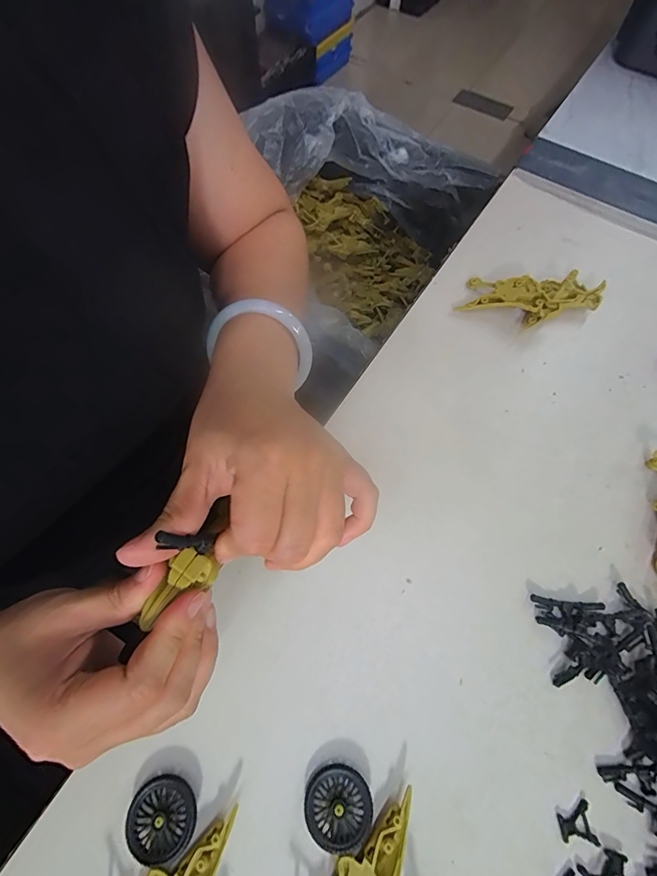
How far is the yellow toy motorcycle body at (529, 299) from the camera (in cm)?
38.2
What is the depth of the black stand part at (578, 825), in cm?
23.0
